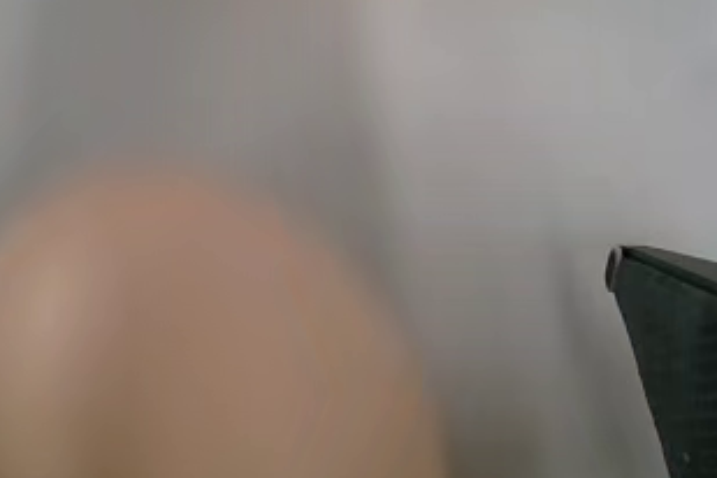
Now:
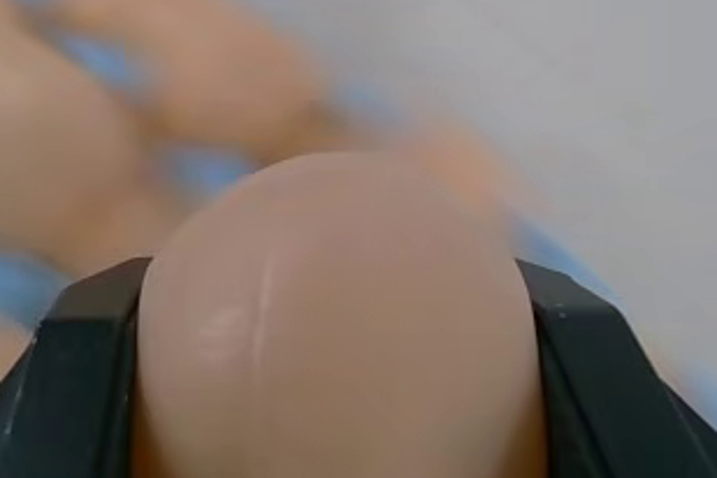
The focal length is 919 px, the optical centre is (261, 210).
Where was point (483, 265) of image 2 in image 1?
moved
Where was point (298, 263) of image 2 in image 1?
moved
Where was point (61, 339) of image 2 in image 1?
on the gripper
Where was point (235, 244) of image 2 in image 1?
moved
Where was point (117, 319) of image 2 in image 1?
on the gripper
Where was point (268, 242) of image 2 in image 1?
moved
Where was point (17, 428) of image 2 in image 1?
on the gripper
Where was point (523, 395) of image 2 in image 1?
moved
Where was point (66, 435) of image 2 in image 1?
on the gripper
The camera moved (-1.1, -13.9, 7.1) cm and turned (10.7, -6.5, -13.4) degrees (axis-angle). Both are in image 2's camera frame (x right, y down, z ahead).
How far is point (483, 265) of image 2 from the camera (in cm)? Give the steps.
In image 1: it moved, so can't triangulate
Estimated depth ≈ 7.6 cm
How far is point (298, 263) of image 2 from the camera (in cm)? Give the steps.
In image 1: it moved, so can't triangulate
Estimated depth ≈ 7.1 cm
